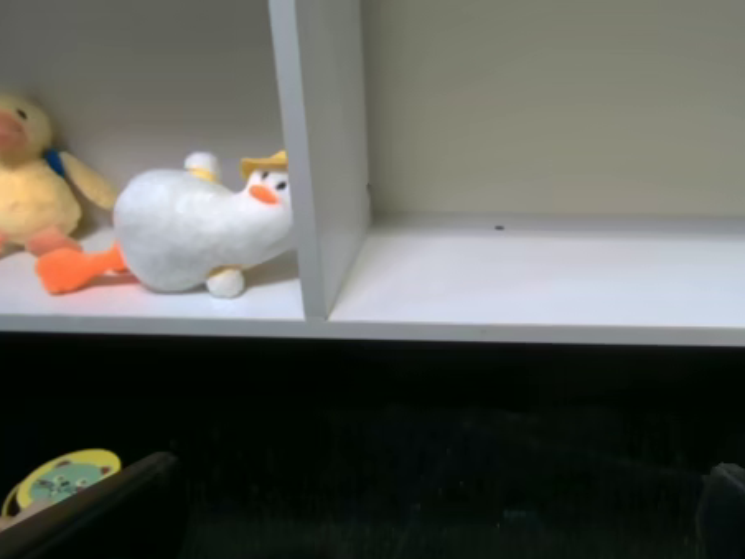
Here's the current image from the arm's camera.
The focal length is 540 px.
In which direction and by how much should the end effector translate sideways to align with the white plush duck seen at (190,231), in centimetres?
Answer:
Left: 15.2 centimetres
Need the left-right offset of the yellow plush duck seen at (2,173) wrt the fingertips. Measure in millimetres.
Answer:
Left: 319 millimetres
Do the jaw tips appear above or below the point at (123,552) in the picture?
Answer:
Above
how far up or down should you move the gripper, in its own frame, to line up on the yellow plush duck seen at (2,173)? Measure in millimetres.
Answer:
Down: 26 millimetres
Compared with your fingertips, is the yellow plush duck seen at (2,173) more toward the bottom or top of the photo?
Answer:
Top
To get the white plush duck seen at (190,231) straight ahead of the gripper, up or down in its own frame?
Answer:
Down
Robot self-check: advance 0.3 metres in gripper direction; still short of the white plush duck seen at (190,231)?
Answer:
Nope
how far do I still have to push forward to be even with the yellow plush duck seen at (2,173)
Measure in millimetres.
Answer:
298 millimetres
